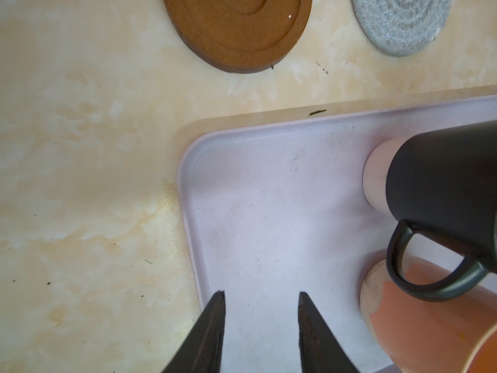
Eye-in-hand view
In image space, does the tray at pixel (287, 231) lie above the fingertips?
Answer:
yes
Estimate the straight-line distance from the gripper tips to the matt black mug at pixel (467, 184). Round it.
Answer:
5 in
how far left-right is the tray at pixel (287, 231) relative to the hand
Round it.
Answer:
1 in right
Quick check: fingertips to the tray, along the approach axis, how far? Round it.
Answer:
3 in
